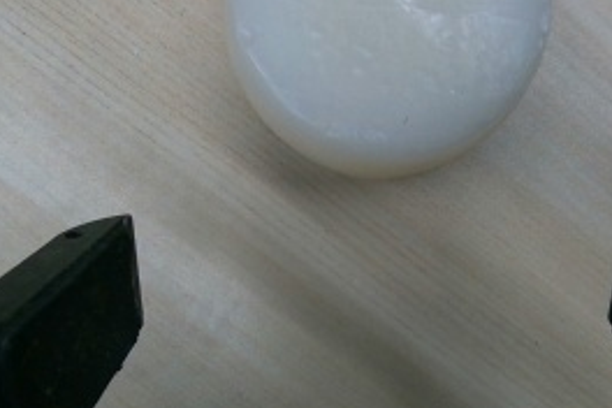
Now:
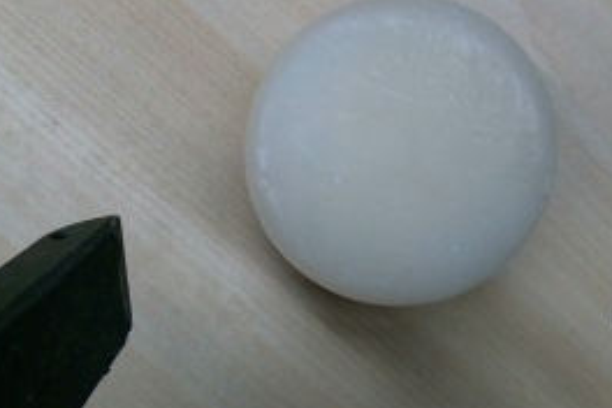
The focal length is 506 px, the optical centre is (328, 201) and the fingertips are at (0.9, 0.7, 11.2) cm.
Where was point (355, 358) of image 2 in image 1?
[358, 259]
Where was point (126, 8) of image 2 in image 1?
out of view
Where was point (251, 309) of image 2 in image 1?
[243, 216]
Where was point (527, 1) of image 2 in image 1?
out of view
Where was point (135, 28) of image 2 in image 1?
out of view
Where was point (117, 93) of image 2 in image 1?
out of view
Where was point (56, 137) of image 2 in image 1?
[26, 49]
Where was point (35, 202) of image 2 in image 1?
[8, 120]
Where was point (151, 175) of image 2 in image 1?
[129, 81]
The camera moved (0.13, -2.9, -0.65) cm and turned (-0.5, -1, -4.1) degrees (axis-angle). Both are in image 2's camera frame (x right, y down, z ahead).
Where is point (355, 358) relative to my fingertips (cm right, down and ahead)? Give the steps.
Same point in image 1: (358, 259)
Lens distortion: small
With the camera's turn undone = (358, 259) rotated by (0.5, 1, 4.1) degrees = (363, 257)
Shift in y = 257 - 358 = -101 px
Pixels from centre = 257 - 201 = 56 px
Depth = (focal length × move down - pixels from centre × move ahead) / shift = (506 × (-2.9) - 56 × (-0.65)) / (-101) = (-1467.4 - (-36.4)) / (-101) = -1431 / (-101) = 14.2 cm
Right of the camera = (x - centre x) × depth / focal length = (355 - 328) × 14.2 / 506 = 0.8 cm
Down from the camera = (y - centre y) × depth / focal length = (358 - 201) × 14.2 / 506 = 4.4 cm
Offset = (right, down, depth) - fingertips = (0.8, 4.4, 14.2) - (0.9, 0.7, 11.2) = (-0.1, 3.7, 3.0) cm
Is that point where the fingertips would close? no
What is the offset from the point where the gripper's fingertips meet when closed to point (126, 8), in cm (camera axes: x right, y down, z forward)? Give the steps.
Same point in image 1: out of view, so can't triangulate
Depth by eye ≈ 13.5 cm
Right of the camera = (x - centre x) × depth / focal length = (126 - 328) × 13.5 / 506 = -5.4 cm
Down from the camera = (y - centre y) × depth / focal length = (8 - 201) × 13.5 / 506 = -5.1 cm
Offset = (right, down, depth) - fingertips = (-5.4, -5.1, 13.5) - (0.9, 0.7, 11.2) = (-6.3, -5.8, 2.3) cm
Is that point where the fingertips would close? no
